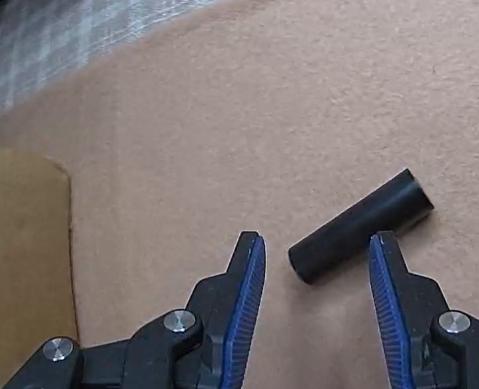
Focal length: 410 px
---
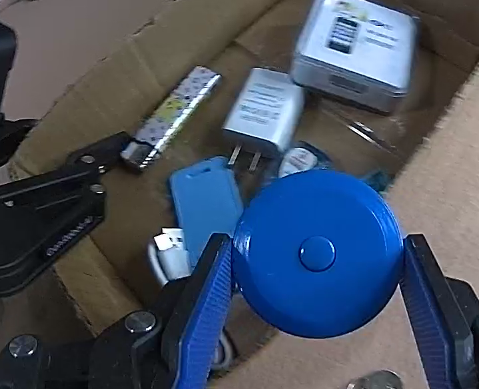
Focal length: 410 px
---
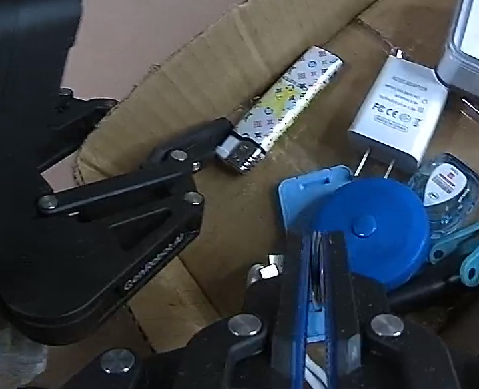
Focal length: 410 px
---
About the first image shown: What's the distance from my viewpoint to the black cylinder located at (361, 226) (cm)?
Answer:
13.5 centimeters
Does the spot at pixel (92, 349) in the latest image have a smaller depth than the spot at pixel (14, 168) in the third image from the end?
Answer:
no
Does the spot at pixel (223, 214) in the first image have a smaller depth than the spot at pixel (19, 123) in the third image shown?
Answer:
no
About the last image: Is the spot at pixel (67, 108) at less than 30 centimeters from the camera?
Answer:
yes
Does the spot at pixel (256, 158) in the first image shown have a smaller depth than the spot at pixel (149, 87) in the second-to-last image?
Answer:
yes
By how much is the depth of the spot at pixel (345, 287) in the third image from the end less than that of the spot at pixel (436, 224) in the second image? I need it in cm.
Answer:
5.9 centimeters
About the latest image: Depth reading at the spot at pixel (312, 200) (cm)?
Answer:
18.9 centimeters
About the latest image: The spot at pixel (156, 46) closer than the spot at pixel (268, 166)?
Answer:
no
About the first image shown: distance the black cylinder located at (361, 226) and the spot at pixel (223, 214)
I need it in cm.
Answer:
6.5 centimeters
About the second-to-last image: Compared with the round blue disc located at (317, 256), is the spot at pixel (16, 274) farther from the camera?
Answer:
yes
